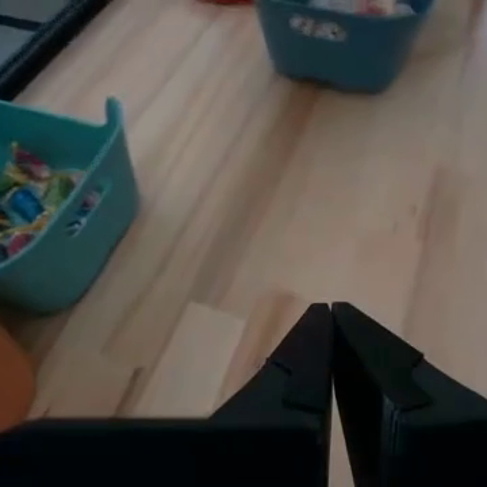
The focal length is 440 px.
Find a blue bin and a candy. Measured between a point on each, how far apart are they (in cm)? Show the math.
Blue bin: at (342, 49), depth ≈ 34.4 cm
Candy: at (20, 200), depth ≈ 32.4 cm
Difference across the image ≈ 27.1 cm
Depth difference = 34.4 - 32.4 = 2.0 cm
Distance = √(difference across the image² + depth difference²) = √(27.1² + 2.0²) = 27.2 cm
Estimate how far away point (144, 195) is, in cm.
33.8
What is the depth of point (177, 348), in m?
0.271
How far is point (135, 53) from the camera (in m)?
0.437
